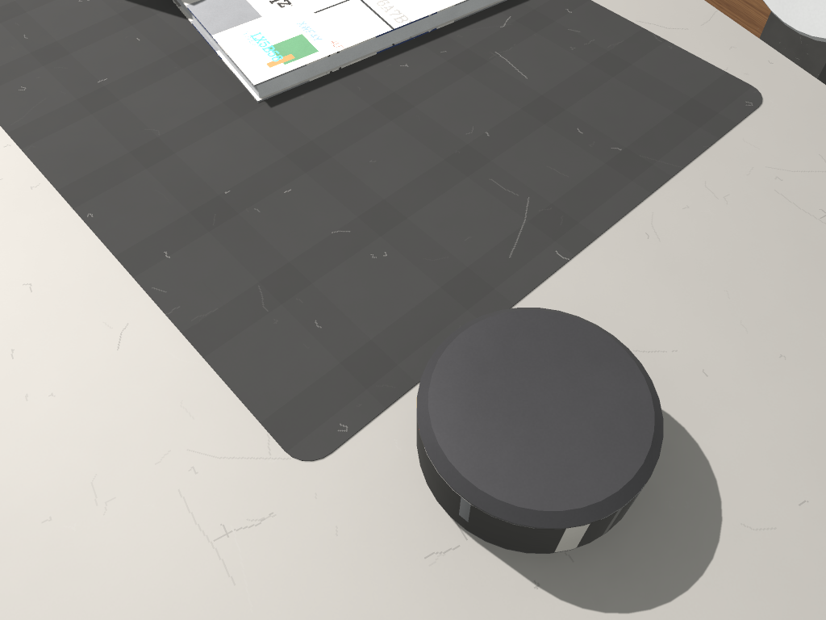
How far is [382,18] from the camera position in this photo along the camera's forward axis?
41.6 cm

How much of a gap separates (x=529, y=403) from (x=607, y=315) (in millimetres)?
83

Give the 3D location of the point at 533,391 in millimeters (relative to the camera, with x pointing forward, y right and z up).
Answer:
(249, 42, -28)

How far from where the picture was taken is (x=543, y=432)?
240 mm

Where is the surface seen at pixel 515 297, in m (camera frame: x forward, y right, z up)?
(0.315, 0.045, 0.005)

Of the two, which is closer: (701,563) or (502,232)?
(701,563)

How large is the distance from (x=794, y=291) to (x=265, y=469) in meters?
0.237

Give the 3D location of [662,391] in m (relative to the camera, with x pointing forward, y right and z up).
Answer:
(0.288, 0.100, -0.032)

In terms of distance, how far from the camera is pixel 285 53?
0.398m

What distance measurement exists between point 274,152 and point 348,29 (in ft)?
0.313

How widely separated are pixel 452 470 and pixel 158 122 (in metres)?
0.260

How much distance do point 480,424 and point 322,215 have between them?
0.484 ft

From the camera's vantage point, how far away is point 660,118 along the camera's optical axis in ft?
1.252

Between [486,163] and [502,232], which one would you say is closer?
[502,232]

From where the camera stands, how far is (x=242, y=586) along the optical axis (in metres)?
0.246

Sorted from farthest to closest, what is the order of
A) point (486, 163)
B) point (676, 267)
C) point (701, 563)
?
point (486, 163) → point (676, 267) → point (701, 563)

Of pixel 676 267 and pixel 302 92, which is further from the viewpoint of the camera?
pixel 302 92

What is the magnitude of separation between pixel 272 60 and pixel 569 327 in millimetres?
236

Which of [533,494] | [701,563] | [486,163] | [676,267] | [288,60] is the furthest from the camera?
[288,60]

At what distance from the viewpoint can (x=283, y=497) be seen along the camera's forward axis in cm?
26.4

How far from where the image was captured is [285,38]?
1.334 feet

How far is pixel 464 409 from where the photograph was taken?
24.5 centimetres

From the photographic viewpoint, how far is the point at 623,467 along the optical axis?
23.3 centimetres
